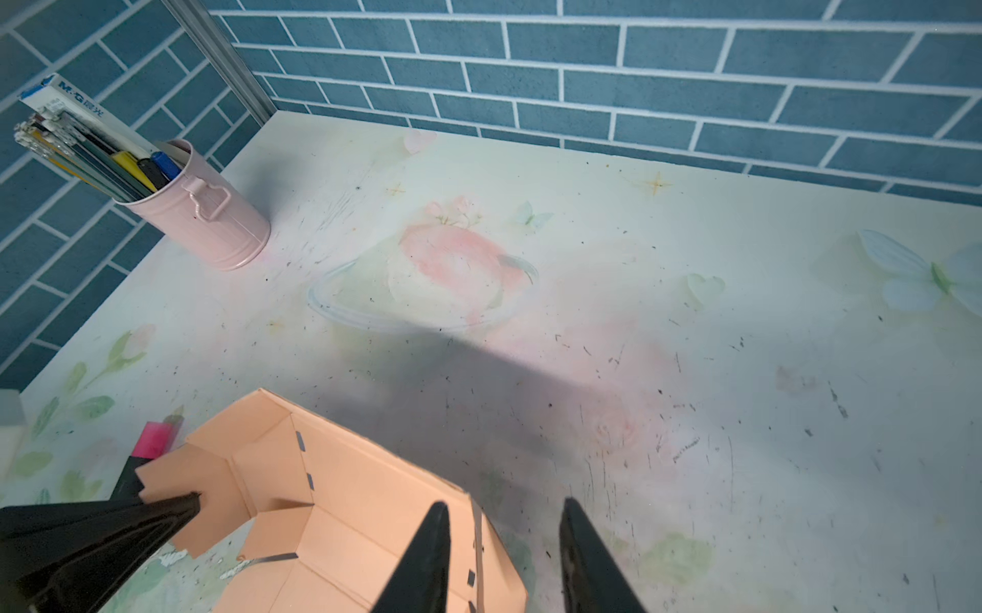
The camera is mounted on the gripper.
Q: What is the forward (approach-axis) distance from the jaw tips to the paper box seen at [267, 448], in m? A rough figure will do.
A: 0.11 m
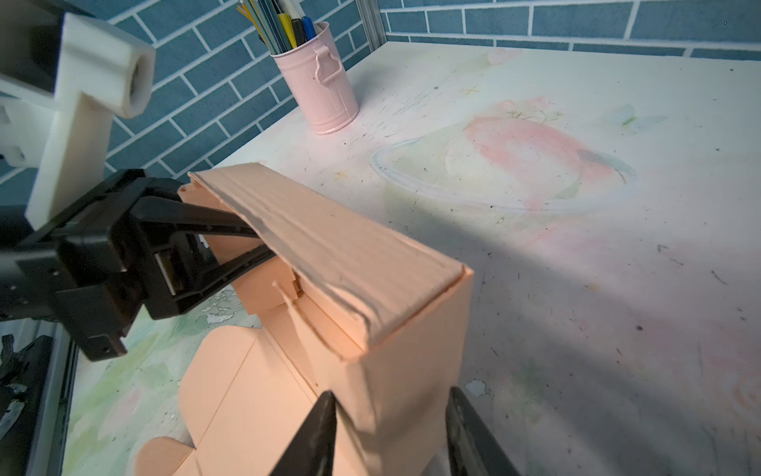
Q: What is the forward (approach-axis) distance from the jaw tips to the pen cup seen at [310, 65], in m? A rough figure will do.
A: 0.39 m
